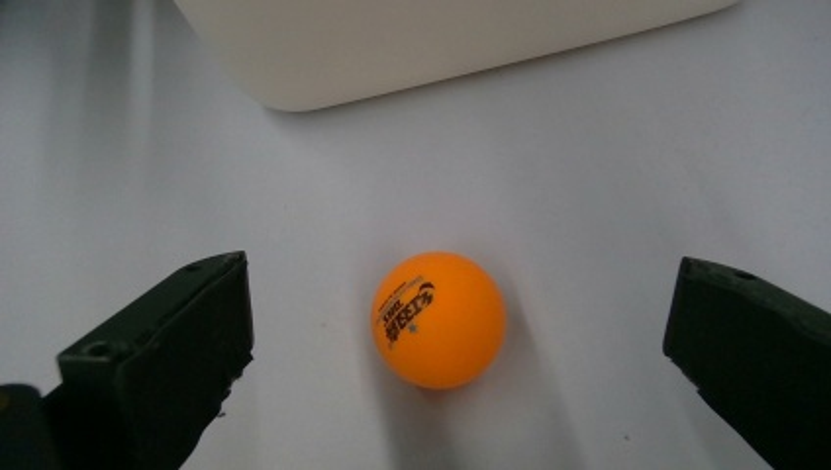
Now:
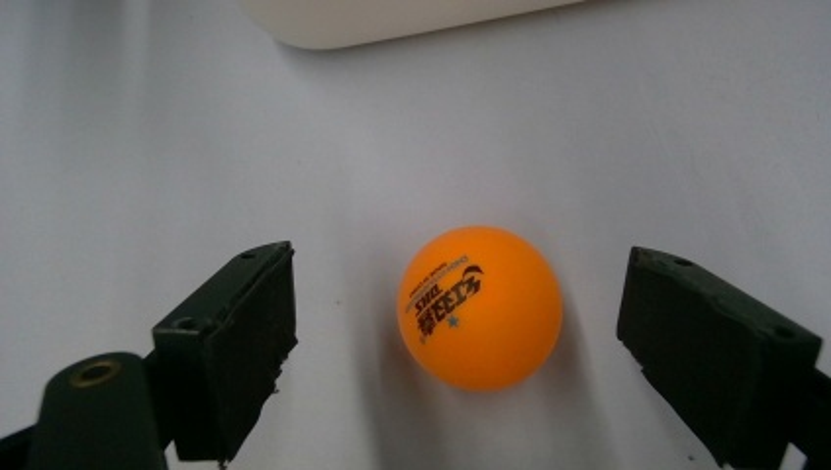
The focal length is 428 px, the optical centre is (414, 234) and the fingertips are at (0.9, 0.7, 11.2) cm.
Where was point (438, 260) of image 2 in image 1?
[400, 280]
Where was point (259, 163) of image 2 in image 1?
[248, 208]
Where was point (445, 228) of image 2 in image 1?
[412, 255]
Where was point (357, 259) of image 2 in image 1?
[337, 284]
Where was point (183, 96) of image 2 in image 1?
[182, 156]
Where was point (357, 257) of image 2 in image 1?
[337, 282]
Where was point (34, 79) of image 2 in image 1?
[51, 145]
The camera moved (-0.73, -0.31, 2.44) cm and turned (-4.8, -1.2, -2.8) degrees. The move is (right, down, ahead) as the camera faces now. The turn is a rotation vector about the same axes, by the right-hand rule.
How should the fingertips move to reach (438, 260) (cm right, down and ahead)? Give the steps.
In image 1: (400, 280)
Lens distortion: small
Without the rotation = (400, 280) rotated by (4.8, 1.2, 2.8) degrees = (408, 243)
Parallax in x = 408 - 438 = -30 px
Pixels from centre = 408 - 414 = -6 px
Depth = (focal length · move right - pixels from centre · move ahead) / parallax = (428 · (-0.73) - (-6) · 2.44) / (-30) = (-312.44 - (-14.64)) / (-30) = -297.8 / (-30) = 9.9 cm
Right of the camera = (x - centre x) · depth / focal length = (438 - 414) · 9.9 / 428 = 0.6 cm
Down from the camera = (y - centre y) · depth / focal length = (260 - 234) · 9.9 / 428 = 0.6 cm
From the fingertips = (right, down, depth) - fingertips = (0.6, 0.6, 9.9) - (0.9, 0.7, 11.2) = (-0.3, -0.1, -1.3) cm
Between the fingers? yes
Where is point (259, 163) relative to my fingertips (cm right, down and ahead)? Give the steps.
In image 1: (248, 208)
Lens distortion: small
Without the rotation = (248, 208) rotated by (4.8, 1.2, 2.8) degrees = (259, 164)
Parallax in y = 164 - 163 = 1 px, too small to triangulate
Depth ≈ 14.9 cm
Right of the camera = (x - centre x) · depth / focal length = (259 - 414) · 14.9 / 428 = -5.4 cm
Down from the camera = (y - centre y) · depth / focal length = (163 - 234) · 14.9 / 428 = -2.5 cm
From the fingertips = (right, down, depth) - fingertips = (-5.4, -2.5, 14.9) - (0.9, 0.7, 11.2) = (-6.3, -3.2, 3.7) cm
Between the fingers? no
